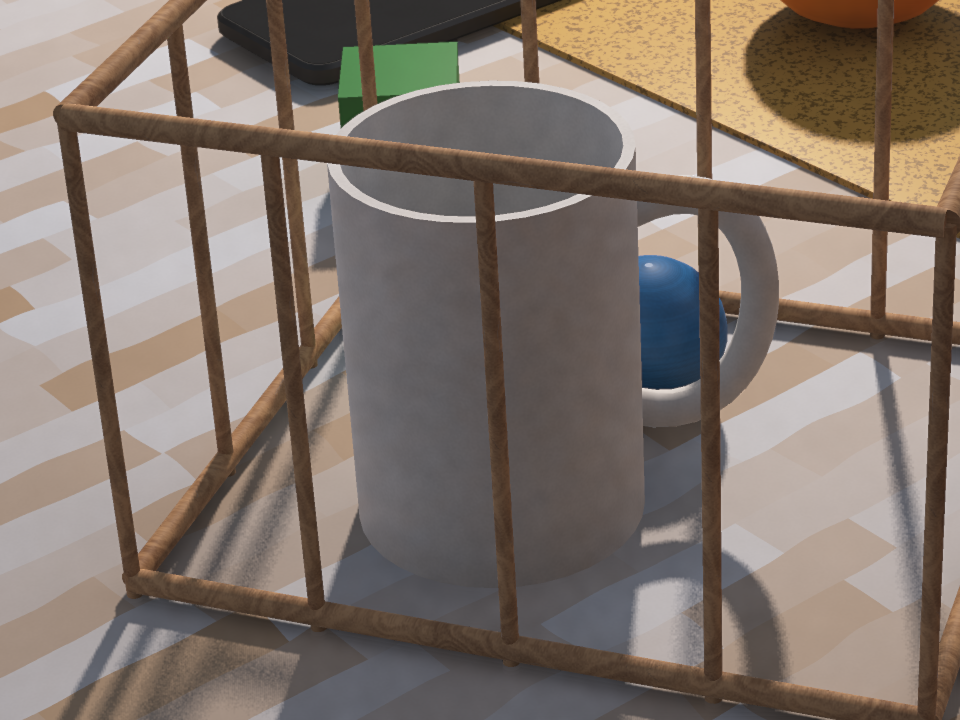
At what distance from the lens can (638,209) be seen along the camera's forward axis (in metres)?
0.689

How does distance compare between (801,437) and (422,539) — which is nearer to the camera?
(422,539)

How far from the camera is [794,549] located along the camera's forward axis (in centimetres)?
71.1

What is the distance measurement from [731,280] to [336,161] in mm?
242

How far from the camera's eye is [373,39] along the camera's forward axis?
38.03 inches

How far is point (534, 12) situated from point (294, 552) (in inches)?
6.82

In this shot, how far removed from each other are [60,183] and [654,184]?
36.4 centimetres

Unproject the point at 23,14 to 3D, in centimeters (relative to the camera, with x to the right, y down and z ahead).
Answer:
(-17.0, -12.9, 102.7)

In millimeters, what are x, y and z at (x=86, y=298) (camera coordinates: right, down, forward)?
(-94, -15, 662)

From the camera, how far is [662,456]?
2.466 ft

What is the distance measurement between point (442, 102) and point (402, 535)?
11.2 cm

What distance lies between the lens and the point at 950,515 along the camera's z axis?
721mm

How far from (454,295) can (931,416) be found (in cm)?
12.4

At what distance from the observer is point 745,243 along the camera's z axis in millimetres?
697

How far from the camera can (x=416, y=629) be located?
2.230 feet

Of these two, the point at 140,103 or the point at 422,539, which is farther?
the point at 140,103

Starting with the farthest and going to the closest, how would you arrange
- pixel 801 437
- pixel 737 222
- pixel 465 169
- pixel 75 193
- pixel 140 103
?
pixel 140 103
pixel 801 437
pixel 737 222
pixel 75 193
pixel 465 169

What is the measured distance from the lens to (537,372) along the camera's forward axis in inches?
26.46

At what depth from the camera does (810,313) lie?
2.625 ft

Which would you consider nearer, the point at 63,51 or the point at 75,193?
the point at 75,193

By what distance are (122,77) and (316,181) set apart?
246 mm

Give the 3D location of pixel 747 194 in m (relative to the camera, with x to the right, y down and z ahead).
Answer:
(0.057, -0.035, 0.584)

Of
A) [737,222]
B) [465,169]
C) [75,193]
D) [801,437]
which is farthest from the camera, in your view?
[801,437]
